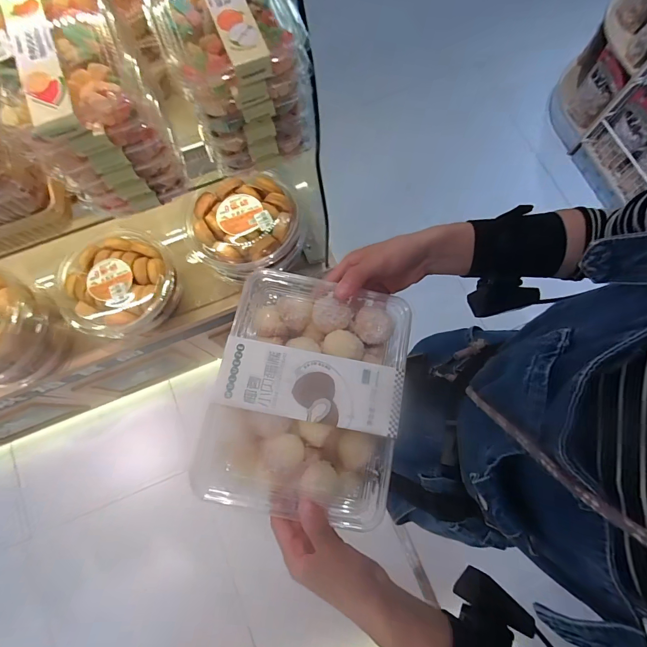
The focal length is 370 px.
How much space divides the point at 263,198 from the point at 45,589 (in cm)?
154.4

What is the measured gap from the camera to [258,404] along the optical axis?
0.314 metres

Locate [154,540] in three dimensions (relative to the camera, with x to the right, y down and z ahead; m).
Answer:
(-0.637, 0.817, 1.381)

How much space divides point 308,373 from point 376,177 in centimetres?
194.2

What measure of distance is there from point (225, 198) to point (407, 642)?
77.8cm

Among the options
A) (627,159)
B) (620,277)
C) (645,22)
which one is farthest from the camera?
(627,159)

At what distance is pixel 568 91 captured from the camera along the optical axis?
160.3cm

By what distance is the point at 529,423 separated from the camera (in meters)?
0.287

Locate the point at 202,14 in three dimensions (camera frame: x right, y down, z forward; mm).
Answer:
(-139, -356, 437)

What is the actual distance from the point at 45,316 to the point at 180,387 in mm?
656

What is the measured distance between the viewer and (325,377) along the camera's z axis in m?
0.325

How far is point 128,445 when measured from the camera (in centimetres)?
150.5

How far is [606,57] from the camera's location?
1396 millimetres

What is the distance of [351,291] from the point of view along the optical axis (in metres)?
0.346

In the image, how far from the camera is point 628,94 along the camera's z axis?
1.338 m

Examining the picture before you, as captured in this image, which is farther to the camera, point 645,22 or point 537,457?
point 645,22

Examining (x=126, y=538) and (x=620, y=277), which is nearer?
(x=620, y=277)

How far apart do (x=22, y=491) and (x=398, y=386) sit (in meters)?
1.591

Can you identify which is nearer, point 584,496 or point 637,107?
point 584,496

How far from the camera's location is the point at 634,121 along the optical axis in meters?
1.355

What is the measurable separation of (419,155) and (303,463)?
199.1 cm

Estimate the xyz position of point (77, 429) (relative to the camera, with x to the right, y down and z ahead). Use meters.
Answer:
(-0.954, 0.414, 1.438)

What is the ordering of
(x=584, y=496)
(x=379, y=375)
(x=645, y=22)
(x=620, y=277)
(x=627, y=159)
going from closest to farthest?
1. (x=584, y=496)
2. (x=620, y=277)
3. (x=379, y=375)
4. (x=645, y=22)
5. (x=627, y=159)
